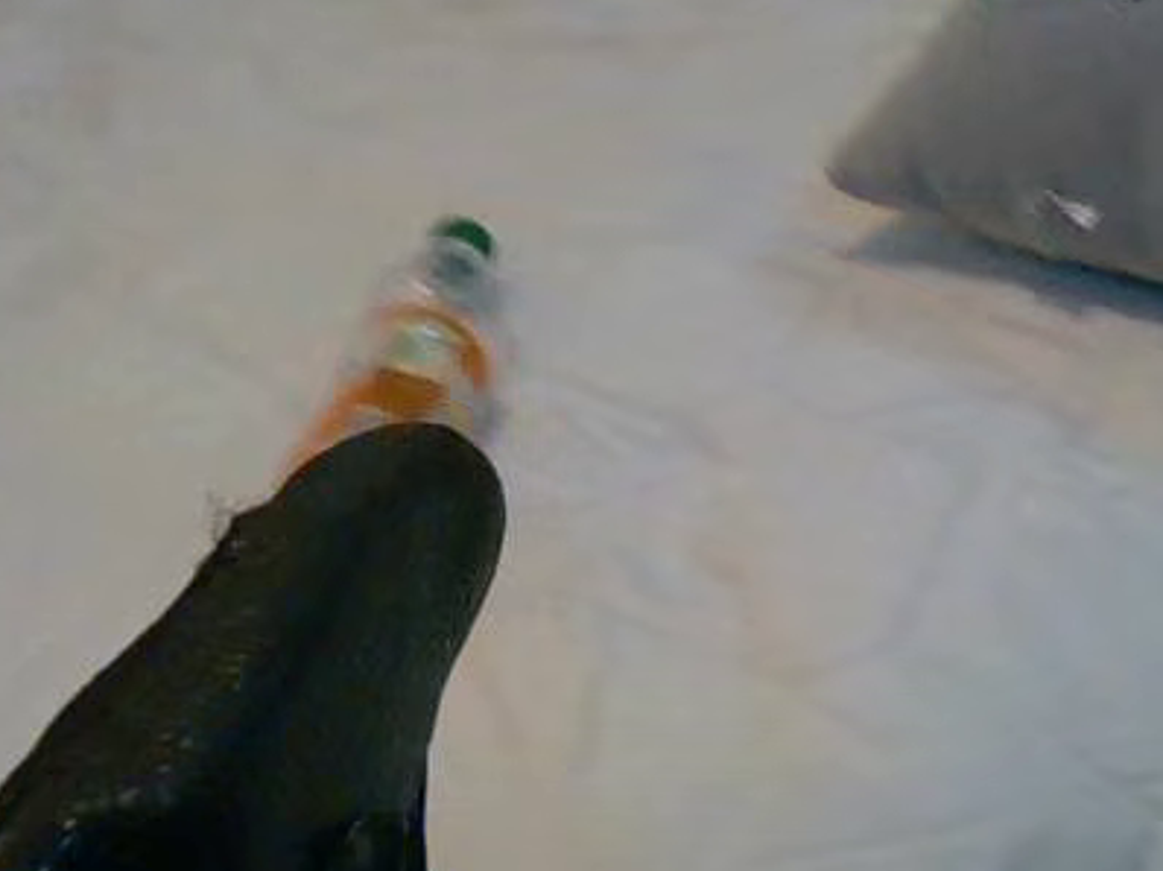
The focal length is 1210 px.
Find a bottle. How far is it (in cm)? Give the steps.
Position in the image: (419, 363)
Edge pixels: (359, 333), (489, 400)
Size in the image = √((489 - 359)² + (400 - 333)²) = 146 px
Real size ≈ 5.4 cm
Distance = focal length × real size / size in the image = 1210 × 5.4 / 146 = 44.8 cm
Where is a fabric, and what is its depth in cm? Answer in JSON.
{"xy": [860, 767], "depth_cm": 34.8}
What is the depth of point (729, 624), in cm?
38.0
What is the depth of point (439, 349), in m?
0.438
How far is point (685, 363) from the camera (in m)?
0.479
